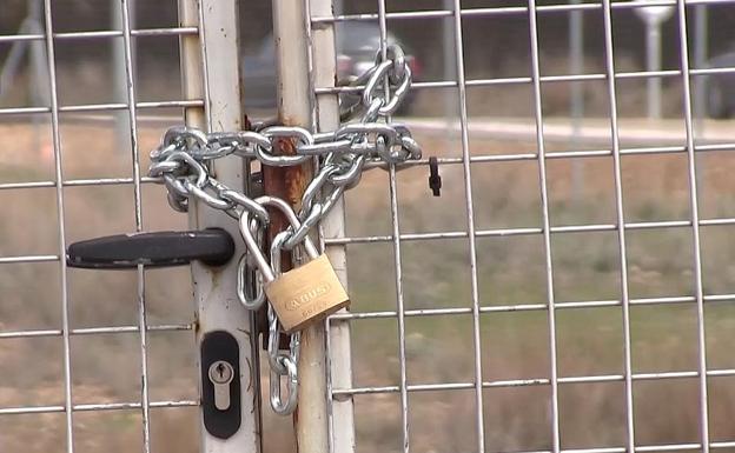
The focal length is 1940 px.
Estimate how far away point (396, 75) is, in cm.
147.0
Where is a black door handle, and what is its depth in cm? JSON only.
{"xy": [152, 250], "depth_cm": 145.4}
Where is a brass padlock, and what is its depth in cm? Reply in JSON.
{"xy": [298, 282], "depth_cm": 143.7}
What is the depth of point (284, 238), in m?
1.463
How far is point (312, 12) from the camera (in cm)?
148.4
